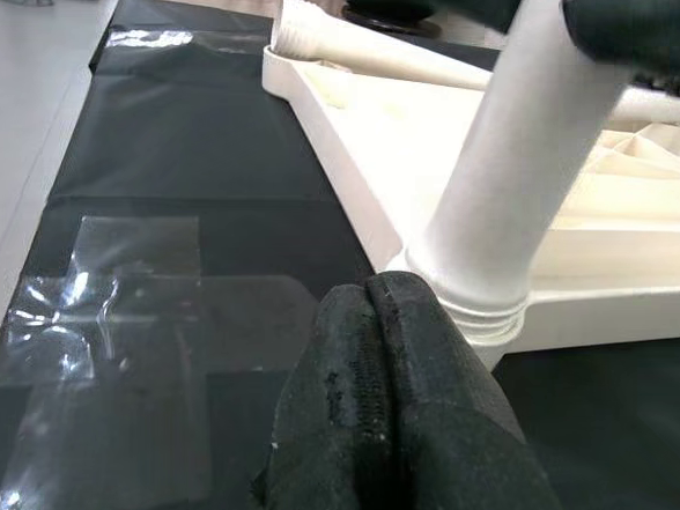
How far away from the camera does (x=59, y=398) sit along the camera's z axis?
154mm

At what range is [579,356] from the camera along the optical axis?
0.712 feet

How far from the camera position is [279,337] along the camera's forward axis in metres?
0.19

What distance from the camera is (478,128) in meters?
0.14

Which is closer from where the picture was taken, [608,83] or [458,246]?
[608,83]

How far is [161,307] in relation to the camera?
0.19 meters

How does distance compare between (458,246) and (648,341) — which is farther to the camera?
(648,341)

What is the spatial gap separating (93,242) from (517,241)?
0.605ft

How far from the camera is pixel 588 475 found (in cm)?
17.0

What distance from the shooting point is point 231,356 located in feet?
0.59

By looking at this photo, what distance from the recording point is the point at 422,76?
15.30 inches

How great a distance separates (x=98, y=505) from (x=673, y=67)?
0.17 metres

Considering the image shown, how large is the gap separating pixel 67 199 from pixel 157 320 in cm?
10.2

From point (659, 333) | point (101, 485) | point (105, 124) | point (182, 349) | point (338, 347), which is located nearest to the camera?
point (338, 347)

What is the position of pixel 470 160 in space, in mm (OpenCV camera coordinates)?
(38, -28, 139)

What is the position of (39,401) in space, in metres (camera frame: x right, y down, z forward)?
(-0.096, 0.047, 0.152)

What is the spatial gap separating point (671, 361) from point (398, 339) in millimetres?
223

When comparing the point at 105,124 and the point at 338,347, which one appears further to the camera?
the point at 105,124

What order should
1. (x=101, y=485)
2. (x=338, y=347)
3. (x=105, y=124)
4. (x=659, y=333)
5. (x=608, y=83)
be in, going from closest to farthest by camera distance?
(x=338, y=347) < (x=608, y=83) < (x=101, y=485) < (x=659, y=333) < (x=105, y=124)

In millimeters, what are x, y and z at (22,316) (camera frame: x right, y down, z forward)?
(-119, 23, 178)

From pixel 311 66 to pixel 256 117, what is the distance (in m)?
0.06

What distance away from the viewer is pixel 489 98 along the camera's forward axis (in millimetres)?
129

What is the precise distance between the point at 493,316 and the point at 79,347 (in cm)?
14.7
